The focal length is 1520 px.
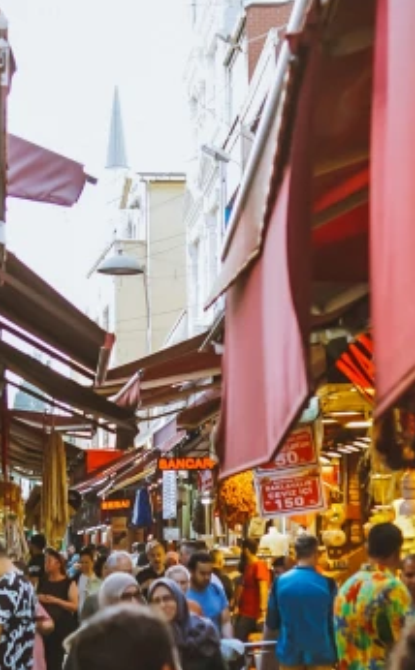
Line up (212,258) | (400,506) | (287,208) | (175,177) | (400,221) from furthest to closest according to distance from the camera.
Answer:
(175,177) > (212,258) > (400,506) > (287,208) > (400,221)

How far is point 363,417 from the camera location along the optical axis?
17951 mm

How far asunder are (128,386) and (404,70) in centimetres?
972

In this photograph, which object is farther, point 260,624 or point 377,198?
point 260,624

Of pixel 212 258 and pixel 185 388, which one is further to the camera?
pixel 212 258

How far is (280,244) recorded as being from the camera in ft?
13.6

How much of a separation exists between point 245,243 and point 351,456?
18.4 meters

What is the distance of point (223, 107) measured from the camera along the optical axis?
42.5 meters

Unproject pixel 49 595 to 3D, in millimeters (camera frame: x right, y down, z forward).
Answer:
(-1603, 2647, 15347)

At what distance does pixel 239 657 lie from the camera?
1859cm

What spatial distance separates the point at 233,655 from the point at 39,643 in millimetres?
5682

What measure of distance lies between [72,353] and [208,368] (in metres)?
4.57

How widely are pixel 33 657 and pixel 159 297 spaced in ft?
177

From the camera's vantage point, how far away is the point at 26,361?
54.2 ft

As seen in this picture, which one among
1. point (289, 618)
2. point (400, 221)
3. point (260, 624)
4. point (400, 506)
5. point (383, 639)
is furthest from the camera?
point (260, 624)

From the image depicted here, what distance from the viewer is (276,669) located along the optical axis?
16361 millimetres

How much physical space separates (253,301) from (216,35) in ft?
123

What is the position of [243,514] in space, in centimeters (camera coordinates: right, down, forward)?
(52, 263, 2229)

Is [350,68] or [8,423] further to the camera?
[8,423]

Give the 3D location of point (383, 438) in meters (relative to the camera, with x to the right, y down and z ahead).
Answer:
(1.18, 0.70, 10.31)

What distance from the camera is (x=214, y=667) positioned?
12592 millimetres

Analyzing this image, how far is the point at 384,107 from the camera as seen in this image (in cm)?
334

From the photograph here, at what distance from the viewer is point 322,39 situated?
3917 mm
